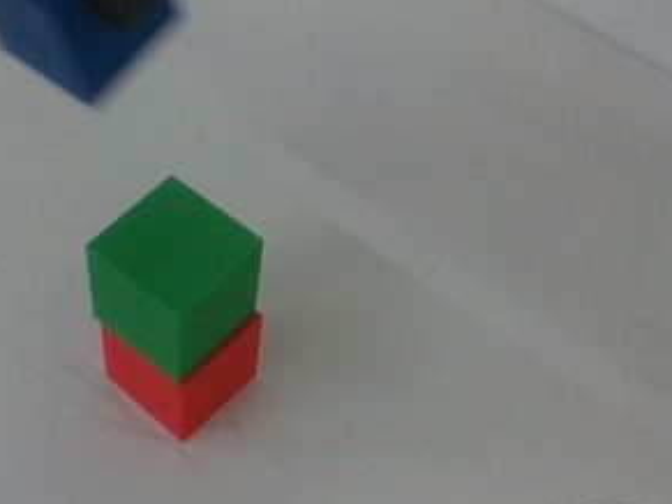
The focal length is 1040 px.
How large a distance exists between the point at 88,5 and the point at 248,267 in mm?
141

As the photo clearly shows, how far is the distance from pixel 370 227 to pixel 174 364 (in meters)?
0.162

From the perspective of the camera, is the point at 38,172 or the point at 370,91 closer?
the point at 38,172

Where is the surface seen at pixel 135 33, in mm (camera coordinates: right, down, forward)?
(-62, -68, 323)

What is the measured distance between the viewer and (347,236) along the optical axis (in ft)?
1.773

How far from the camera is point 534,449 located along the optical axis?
0.488 meters

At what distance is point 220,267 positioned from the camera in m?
0.401

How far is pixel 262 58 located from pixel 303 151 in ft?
0.234

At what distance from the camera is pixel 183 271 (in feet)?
1.302

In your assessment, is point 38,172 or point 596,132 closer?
point 38,172

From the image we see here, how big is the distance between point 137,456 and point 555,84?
32.8 centimetres

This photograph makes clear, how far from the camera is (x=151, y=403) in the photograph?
0.459m

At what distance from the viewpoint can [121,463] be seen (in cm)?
45.2

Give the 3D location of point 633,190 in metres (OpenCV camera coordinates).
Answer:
(0.158, -0.032, 0.587)

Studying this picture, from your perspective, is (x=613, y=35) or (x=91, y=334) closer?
(x=91, y=334)

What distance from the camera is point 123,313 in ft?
1.368

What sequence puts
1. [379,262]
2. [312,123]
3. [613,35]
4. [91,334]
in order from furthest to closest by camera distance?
[613,35]
[312,123]
[379,262]
[91,334]

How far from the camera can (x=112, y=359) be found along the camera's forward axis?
45.8cm

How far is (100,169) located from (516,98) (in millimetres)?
239

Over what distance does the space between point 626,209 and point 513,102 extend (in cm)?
8.7

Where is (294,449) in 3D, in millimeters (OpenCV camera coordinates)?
(-18, 89, 468)

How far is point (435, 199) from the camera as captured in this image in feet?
1.845

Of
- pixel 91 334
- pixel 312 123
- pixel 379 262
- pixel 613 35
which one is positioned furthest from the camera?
pixel 613 35
